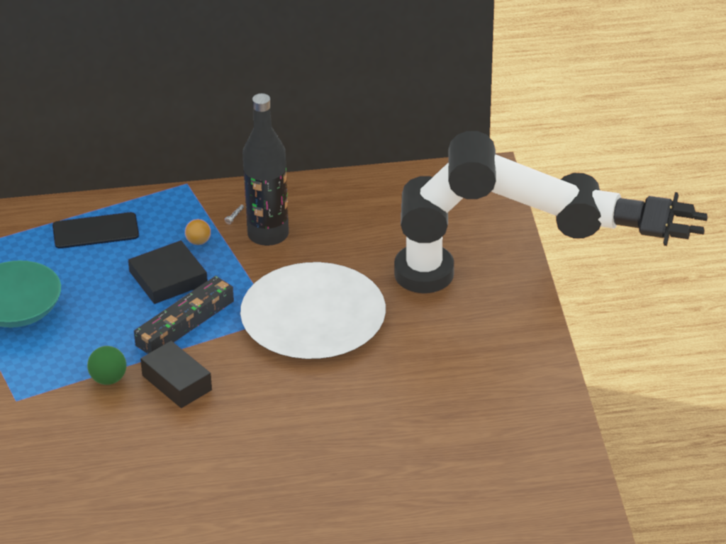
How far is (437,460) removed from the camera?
3549 mm

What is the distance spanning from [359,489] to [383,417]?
169 millimetres

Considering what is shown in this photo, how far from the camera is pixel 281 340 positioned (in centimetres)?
376.0

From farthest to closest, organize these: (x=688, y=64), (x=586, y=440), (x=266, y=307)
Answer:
(x=688, y=64) > (x=266, y=307) > (x=586, y=440)

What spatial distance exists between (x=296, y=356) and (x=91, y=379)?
349mm

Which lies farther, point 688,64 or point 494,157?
point 688,64

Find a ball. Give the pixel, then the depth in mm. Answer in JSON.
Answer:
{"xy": [198, 231], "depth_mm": 3939}

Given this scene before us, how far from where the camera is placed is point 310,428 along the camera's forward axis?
3609mm

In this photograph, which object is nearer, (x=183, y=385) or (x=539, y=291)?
(x=183, y=385)

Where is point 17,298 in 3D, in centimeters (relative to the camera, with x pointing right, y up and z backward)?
(-60.9, -4.7, -385.8)

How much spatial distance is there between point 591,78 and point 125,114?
5.965ft

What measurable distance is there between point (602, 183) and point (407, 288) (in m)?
1.687

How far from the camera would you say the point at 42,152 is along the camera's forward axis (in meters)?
4.372

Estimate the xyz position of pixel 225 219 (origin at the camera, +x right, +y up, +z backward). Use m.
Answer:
(-0.251, 0.097, -4.009)

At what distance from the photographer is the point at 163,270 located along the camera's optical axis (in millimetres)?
3871

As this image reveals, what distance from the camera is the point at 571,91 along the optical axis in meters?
5.749

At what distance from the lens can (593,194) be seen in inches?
151.34

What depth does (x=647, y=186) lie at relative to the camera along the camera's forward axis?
5.437 m
